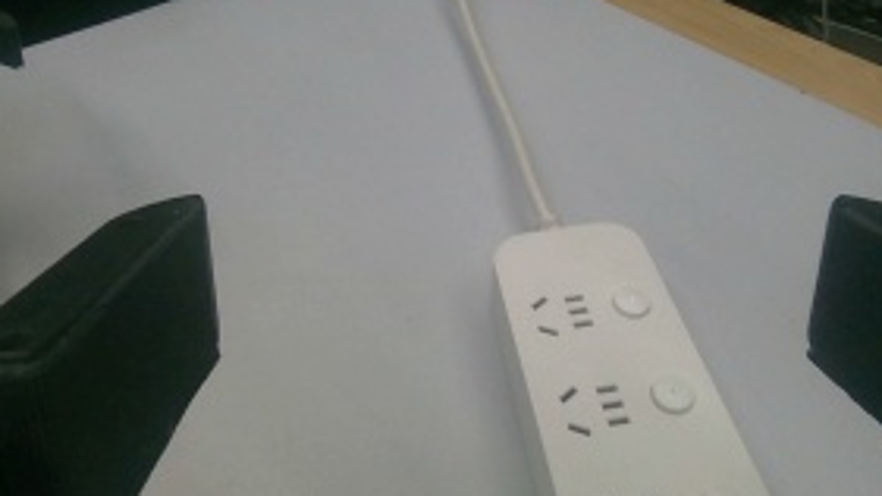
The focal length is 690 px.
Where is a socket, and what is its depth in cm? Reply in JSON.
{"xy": [645, 475], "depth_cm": 22.3}
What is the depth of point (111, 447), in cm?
6.7
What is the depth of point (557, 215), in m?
0.33
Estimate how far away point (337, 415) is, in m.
0.28
